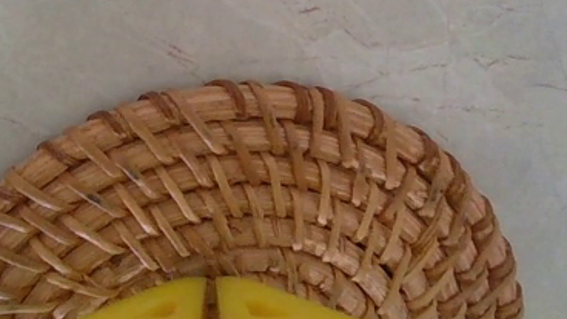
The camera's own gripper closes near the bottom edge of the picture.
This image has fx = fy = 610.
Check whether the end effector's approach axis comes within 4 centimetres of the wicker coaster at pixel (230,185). yes
